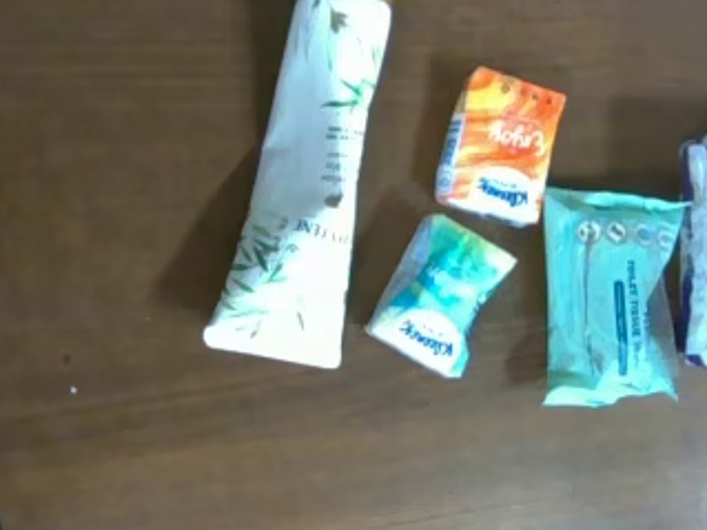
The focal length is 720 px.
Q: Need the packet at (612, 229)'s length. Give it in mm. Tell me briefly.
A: It measures roughly 113 mm.
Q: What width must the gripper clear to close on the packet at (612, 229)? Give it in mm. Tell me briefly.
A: 62 mm or so.
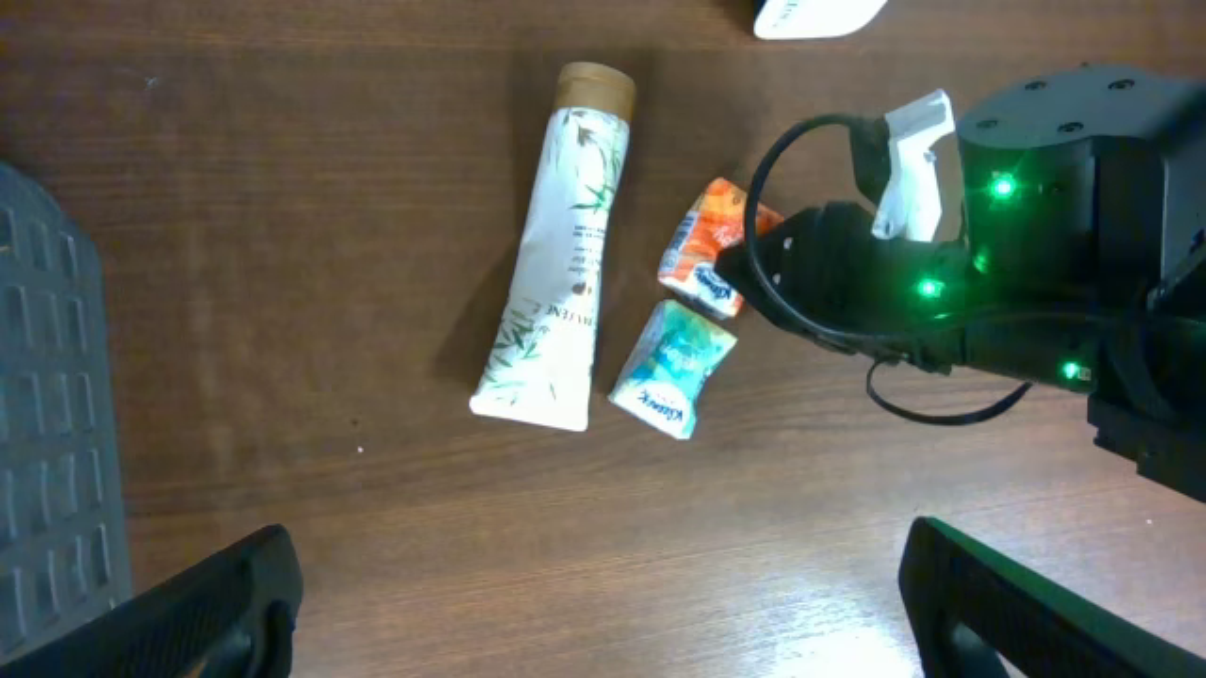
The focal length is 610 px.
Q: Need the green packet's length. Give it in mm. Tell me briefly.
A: It measures roughly 73 mm.
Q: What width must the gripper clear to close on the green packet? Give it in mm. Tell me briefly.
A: 48 mm or so.
